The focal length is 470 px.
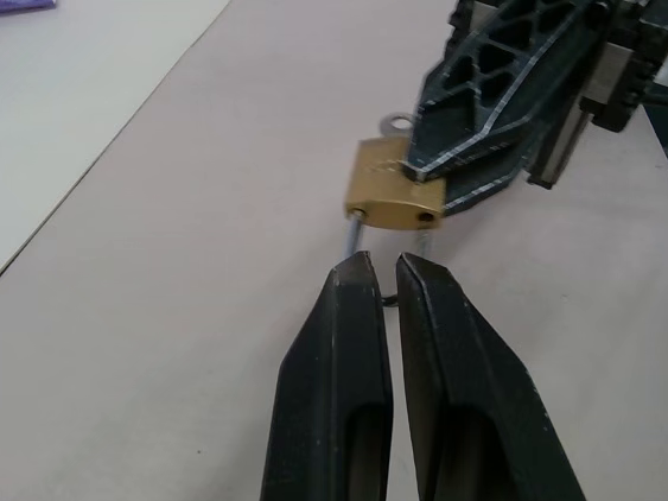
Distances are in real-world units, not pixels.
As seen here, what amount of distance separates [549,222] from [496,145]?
17.0 centimetres

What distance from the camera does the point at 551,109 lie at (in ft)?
0.38

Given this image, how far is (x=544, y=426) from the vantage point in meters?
0.06

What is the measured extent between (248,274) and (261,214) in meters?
0.04

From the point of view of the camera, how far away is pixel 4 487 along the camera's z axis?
0.16 m

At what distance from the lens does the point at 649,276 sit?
9.05 inches

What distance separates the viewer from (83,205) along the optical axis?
0.25 metres

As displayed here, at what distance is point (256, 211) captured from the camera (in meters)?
0.25

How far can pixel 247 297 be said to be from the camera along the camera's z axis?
0.21 metres

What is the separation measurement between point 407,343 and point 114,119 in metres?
0.28

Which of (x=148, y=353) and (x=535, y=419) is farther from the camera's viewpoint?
(x=148, y=353)

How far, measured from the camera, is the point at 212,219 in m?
0.24

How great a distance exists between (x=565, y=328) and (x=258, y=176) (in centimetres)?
17.5

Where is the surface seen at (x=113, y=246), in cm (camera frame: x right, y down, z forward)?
(-10.8, -0.2, 22.9)

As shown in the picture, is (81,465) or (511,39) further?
(81,465)

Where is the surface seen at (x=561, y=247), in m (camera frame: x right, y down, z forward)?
(0.118, -0.002, 0.240)

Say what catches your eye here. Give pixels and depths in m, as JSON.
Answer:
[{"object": "brass padlock", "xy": [392, 196], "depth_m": 0.102}]

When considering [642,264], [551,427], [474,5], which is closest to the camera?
[551,427]
